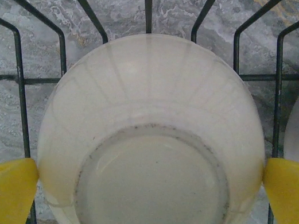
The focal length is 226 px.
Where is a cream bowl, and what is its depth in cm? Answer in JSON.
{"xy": [150, 121], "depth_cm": 7.2}
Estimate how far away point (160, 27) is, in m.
0.151
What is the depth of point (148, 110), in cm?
7.3
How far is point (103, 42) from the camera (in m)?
0.150
